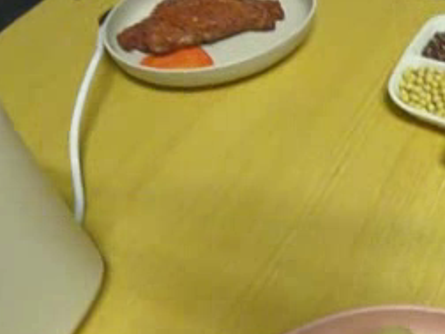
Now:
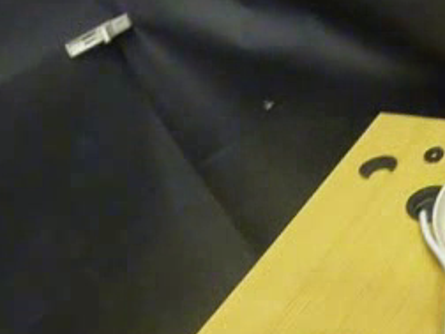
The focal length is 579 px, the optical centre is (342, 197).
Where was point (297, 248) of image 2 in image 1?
out of view
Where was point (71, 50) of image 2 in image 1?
out of view
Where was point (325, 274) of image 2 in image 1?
[5, 80]
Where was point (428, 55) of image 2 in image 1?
out of view
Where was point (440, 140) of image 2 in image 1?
out of view
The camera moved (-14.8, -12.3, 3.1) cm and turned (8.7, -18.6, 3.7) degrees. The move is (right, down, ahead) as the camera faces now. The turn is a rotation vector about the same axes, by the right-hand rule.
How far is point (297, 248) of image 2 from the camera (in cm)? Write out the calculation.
Match in image 1: out of view, so can't triangulate
Depth ≈ 62.0 cm
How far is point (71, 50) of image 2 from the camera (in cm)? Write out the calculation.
Match in image 1: out of view, so can't triangulate
Depth ≈ 76.4 cm
